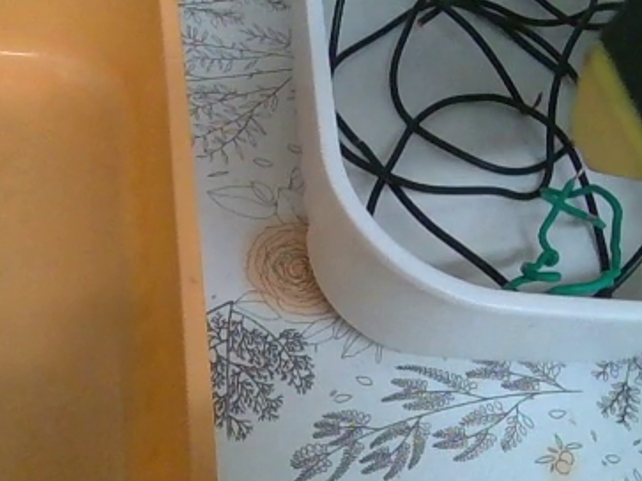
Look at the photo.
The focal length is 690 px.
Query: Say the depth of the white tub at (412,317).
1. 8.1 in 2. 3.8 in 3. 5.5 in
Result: 1
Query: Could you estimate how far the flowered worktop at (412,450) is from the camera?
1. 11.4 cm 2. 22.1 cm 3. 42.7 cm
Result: 2
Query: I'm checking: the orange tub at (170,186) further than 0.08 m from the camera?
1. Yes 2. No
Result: 1
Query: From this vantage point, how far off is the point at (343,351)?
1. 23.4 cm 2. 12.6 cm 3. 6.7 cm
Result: 1
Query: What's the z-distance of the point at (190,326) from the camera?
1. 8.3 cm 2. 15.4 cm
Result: 2
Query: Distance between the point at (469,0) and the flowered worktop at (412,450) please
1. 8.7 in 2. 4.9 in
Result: 1
